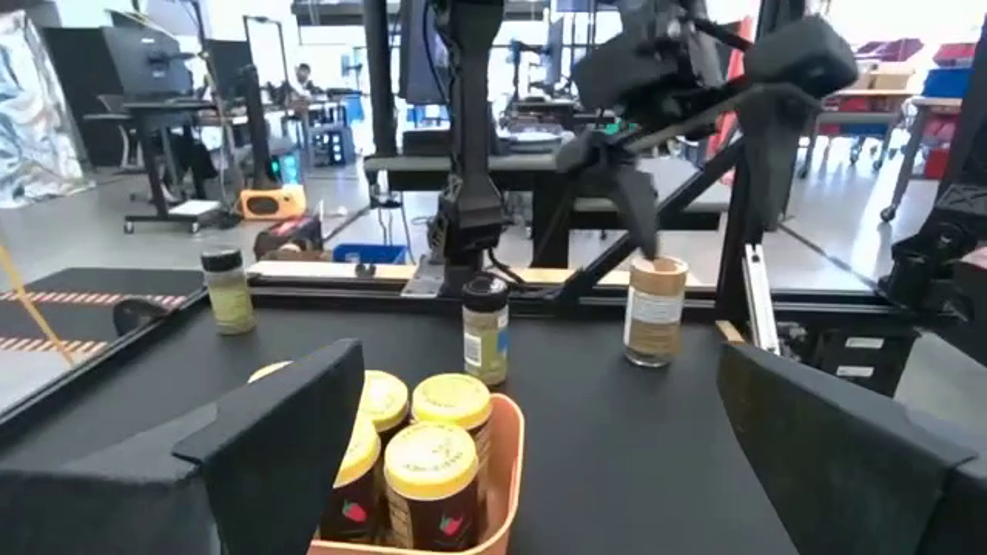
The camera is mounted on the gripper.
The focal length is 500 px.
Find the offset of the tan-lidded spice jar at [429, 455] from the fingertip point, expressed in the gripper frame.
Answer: left 4.6 cm, down 11.9 cm and forward 11.9 cm
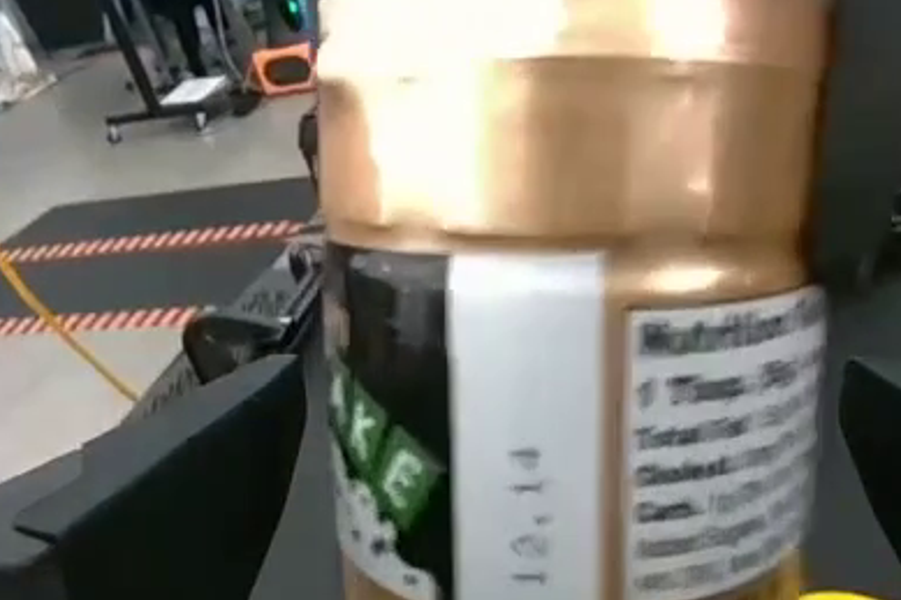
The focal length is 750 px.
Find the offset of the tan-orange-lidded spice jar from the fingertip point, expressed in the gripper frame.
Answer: left 0.4 cm, up 3.0 cm and back 3.5 cm
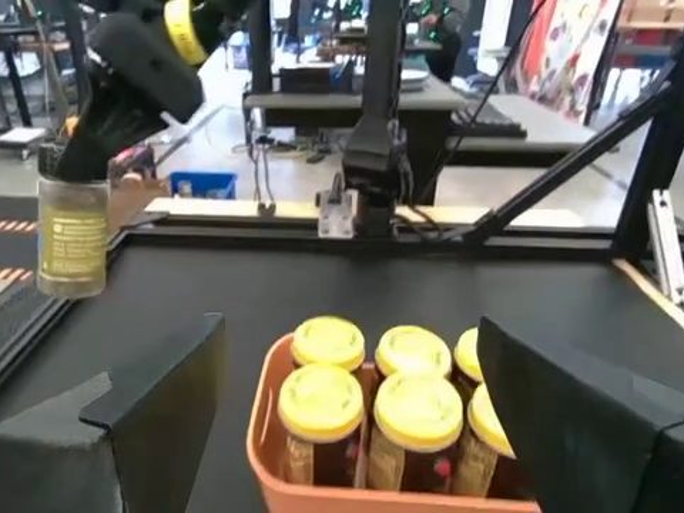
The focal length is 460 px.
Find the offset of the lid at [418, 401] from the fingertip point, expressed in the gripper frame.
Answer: right 5.2 cm, down 11.1 cm and forward 12.6 cm
